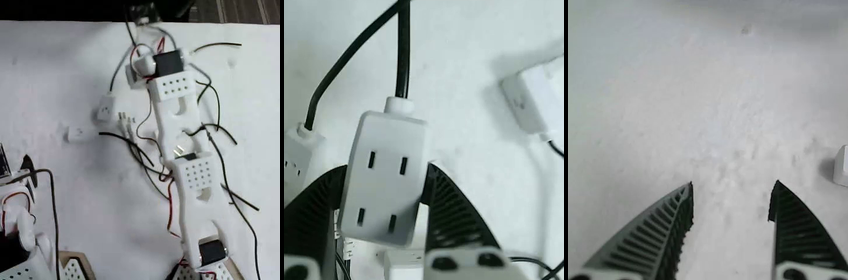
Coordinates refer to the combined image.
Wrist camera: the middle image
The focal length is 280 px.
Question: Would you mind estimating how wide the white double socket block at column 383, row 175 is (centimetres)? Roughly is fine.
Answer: 3 centimetres.

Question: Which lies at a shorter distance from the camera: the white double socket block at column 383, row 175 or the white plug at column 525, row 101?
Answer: The white double socket block.

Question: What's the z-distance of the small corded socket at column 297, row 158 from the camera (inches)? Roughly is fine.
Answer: 8 inches.

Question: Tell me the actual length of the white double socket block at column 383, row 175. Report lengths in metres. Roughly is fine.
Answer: 0.06 metres.

